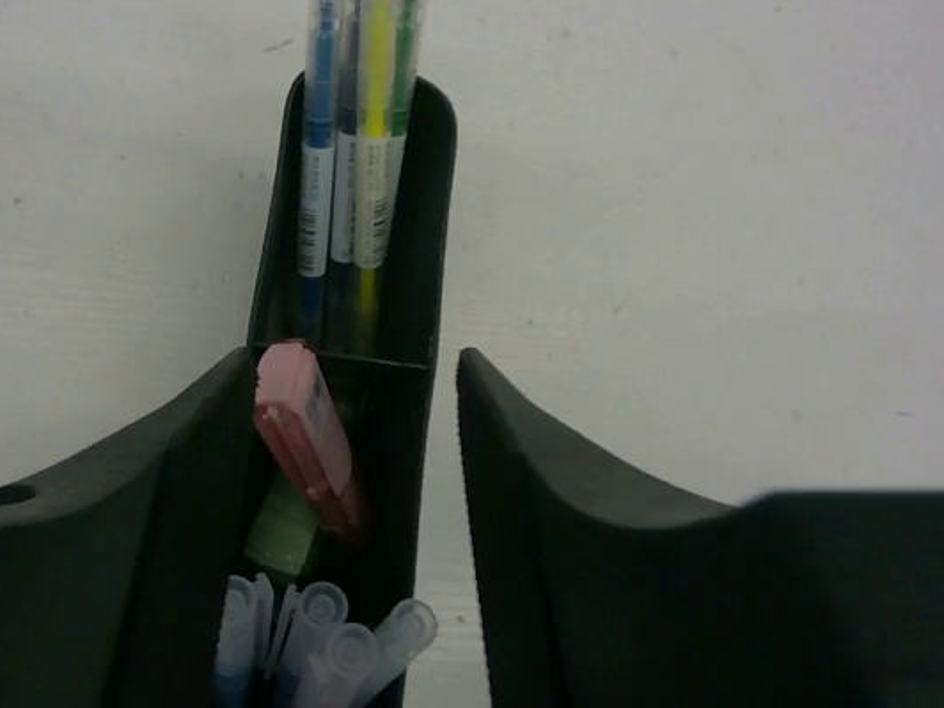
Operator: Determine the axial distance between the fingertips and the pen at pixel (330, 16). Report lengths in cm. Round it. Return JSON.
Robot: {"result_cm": 10}
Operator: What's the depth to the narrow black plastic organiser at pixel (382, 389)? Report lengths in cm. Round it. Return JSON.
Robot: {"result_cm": 20}
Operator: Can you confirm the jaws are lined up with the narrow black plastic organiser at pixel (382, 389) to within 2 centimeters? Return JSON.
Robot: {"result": false}
